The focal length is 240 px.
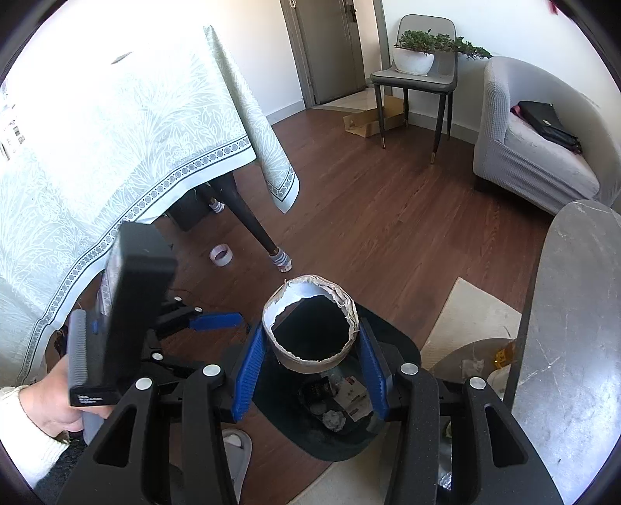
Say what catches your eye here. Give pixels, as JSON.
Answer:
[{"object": "torn paper cup", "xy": [311, 330]}]

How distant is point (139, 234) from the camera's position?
0.107m

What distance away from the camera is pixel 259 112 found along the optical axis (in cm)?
36.0

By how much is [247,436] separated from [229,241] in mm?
724

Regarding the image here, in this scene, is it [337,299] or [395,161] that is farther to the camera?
[395,161]

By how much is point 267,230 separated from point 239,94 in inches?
24.83

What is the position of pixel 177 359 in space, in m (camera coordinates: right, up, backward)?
(-0.093, -0.068, -0.138)

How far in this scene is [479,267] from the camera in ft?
2.124

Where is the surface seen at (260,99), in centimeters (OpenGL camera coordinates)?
(-39.8, 130.7, -156.2)

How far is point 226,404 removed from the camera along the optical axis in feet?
0.207

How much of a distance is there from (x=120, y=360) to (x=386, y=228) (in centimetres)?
84.4

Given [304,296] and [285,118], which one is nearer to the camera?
[304,296]

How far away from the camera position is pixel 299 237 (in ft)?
2.858

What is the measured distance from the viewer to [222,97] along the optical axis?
29.9cm

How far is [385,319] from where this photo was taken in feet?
2.048

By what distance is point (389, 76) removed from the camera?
83.5cm

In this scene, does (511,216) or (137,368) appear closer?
(137,368)

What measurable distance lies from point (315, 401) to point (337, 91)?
2.508m
